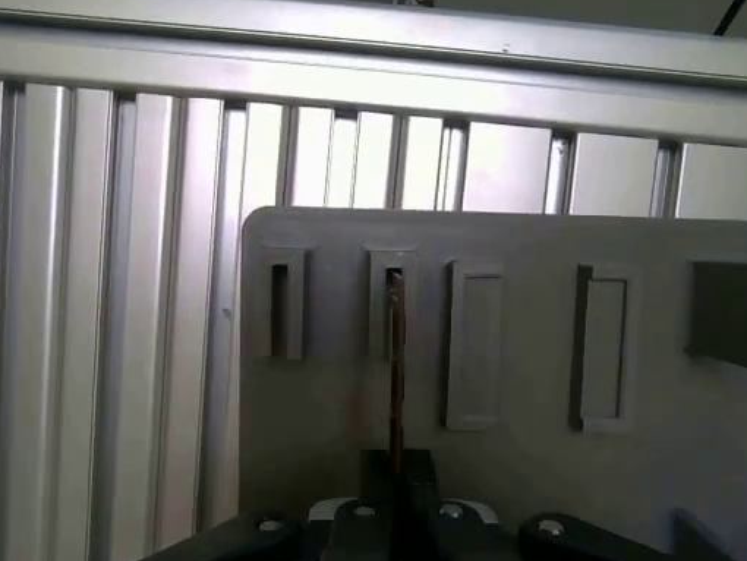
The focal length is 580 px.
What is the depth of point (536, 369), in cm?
20.4
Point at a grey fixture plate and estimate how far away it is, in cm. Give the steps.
Location: (558, 394)
Endpoints: (516, 522), (529, 216)
Size in the image = √((529 − 516)² + (522 − 216)²) = 306 px
Actual size ≈ 11.0 cm
Depth = focal length × actual size / size in the image = 580 × 11.0 / 306 = 20.8 cm
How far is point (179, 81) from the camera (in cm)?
20.4
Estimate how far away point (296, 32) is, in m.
0.20
